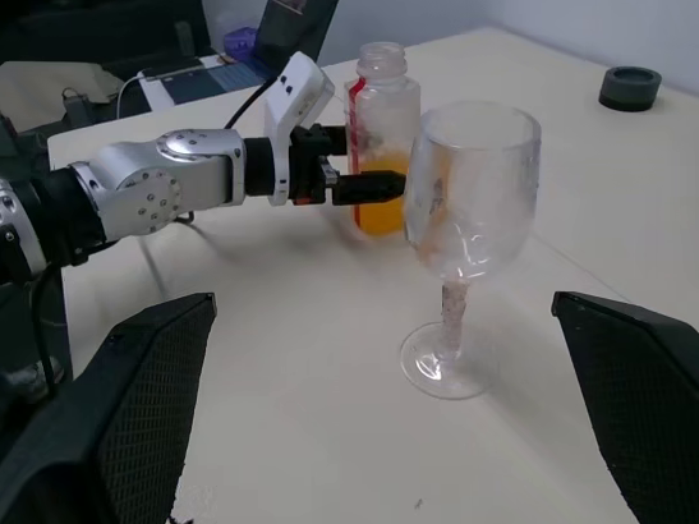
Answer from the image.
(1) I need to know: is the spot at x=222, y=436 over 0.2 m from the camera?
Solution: Yes.
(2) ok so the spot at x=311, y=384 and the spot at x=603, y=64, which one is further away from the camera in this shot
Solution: spot at x=603, y=64
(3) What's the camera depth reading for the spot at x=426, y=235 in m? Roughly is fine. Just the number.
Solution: 0.25
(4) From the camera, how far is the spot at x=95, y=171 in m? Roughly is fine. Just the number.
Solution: 0.33
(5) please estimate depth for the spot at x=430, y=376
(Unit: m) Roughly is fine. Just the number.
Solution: 0.33
